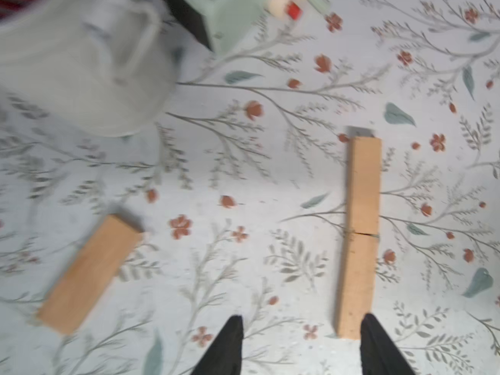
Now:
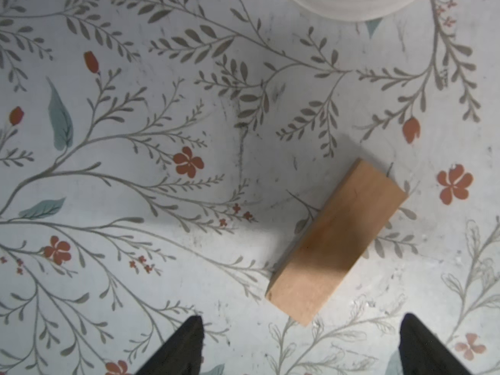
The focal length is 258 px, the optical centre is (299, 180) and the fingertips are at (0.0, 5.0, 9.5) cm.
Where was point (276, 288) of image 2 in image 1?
[43, 309]
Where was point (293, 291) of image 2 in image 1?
[56, 310]
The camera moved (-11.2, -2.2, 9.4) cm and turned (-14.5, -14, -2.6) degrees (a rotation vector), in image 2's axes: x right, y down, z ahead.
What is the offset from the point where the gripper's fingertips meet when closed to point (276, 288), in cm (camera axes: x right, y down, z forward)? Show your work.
In image 1: (43, 309)
Lens distortion: small
Corrected for the turn = (43, 309) rotated by (14.5, 14, 2.6) degrees = (155, 213)
Shift in x = 155 − 276 = -121 px
Pixels from centre = 155 − 299 = -144 px
Depth = (focal length × move right − pixels from centre × move ahead) / shift = (258 × (-11.2) − (-144) × 9.4) / (-121) = (-2889.6 − (-1353.6)) / (-121) = -1536 / (-121) = 12.7 cm
Right of the camera ≈ -1.1 cm
Down from the camera ≈ 5.0 cm
From the fingertips = (right, down, depth) − fingertips = (-1.1, 5.0, 12.7) − (0.0, 5.0, 9.5) = (-1.1, 0.0, 3.2) cm
If I closed now, would that point be between the fingertips? no
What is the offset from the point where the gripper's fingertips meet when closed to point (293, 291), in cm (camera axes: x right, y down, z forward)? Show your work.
In image 1: (56, 310)
Lens distortion: small
Corrected for the turn = (56, 310) rotated by (14.5, 14, 2.6) degrees = (164, 215)
Shift in x = 164 − 293 = -129 px
Pixels from centre = 164 − 299 = -135 px
Depth = (focal length × move right − pixels from centre × move ahead) / shift = (258 × (-11.2) − (-135) × 9.4) / (-129) = (-2889.6 − (-1269)) / (-129) = -1620.6 / (-129) = 12.6 cm
Right of the camera ≈ -0.3 cm
Down from the camera ≈ 5.1 cm
From the fingertips = (right, down, depth) − fingertips = (-0.3, 5.1, 12.6) − (0.0, 5.0, 9.5) = (-0.3, 0.1, 3.1) cm
If I closed now, would that point be between the fingertips? no
